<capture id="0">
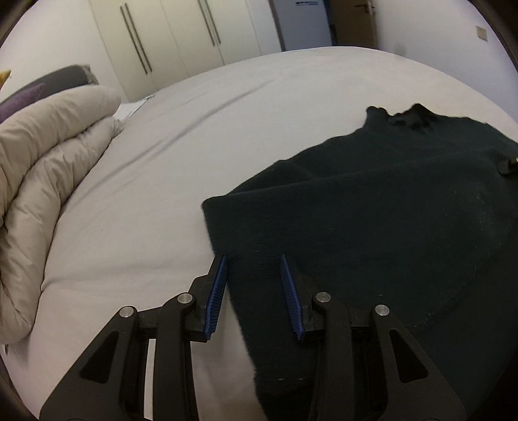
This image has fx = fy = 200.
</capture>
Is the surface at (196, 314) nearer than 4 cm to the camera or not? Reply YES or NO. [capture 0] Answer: NO
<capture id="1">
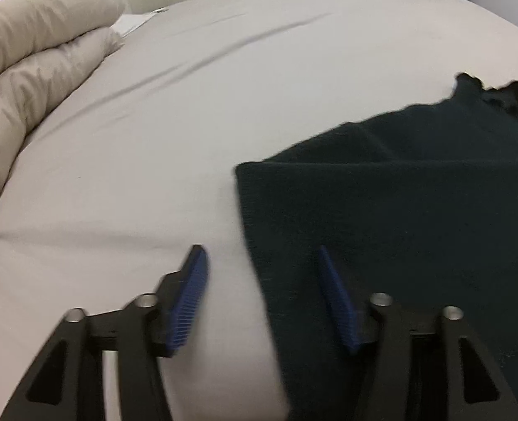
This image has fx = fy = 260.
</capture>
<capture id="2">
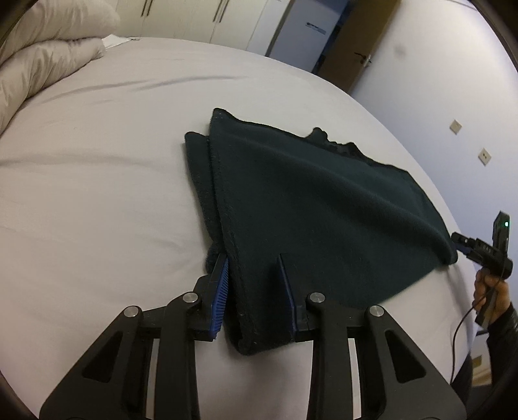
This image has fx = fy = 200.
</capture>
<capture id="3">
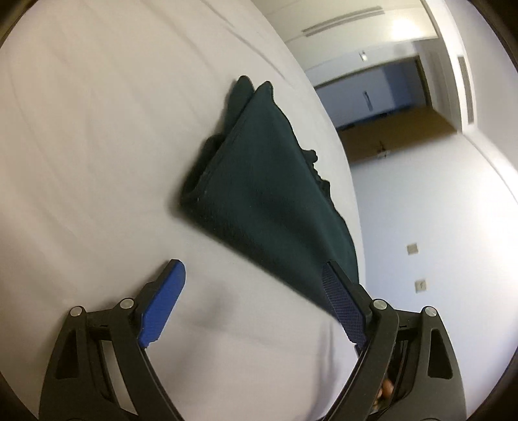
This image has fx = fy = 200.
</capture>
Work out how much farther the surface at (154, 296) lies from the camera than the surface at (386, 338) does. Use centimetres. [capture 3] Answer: The additional distance from the camera to the surface at (154, 296), beyond the surface at (386, 338), is 2.2 cm.
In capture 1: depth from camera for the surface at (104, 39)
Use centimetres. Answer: The surface at (104, 39) is at a depth of 42.0 cm.
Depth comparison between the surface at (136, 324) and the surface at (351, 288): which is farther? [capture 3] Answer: When the surface at (136, 324) and the surface at (351, 288) are compared by camera distance, the farther is the surface at (351, 288).
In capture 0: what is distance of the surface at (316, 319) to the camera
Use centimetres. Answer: The surface at (316, 319) lies at roughly 7.0 cm from the camera.
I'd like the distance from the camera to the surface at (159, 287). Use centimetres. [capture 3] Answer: Judging by eye, the surface at (159, 287) is 8.2 cm from the camera.
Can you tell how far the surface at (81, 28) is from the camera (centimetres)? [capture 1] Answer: Judging by eye, the surface at (81, 28) is 34.8 cm from the camera.
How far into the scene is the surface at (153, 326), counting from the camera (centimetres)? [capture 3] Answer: The range from the camera to the surface at (153, 326) is 6.4 cm.
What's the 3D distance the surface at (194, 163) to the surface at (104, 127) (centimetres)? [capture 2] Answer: The 3D distance between the surface at (194, 163) and the surface at (104, 127) comes to 11.7 cm.
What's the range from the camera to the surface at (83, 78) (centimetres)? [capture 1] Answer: The image puts the surface at (83, 78) at a depth of 38.2 cm.
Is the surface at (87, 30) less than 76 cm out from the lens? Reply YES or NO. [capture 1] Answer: YES
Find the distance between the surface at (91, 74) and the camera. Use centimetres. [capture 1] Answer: The depth of the surface at (91, 74) is 39.6 cm.
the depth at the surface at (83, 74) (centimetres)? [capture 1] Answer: The surface at (83, 74) is at a depth of 38.0 cm.
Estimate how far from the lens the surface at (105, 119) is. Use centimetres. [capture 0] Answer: The camera sees the surface at (105, 119) at a depth of 44.7 cm.
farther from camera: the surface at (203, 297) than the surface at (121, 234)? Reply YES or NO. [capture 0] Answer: NO
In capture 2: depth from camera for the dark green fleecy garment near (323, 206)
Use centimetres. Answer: The depth of the dark green fleecy garment near (323, 206) is 17.3 cm.
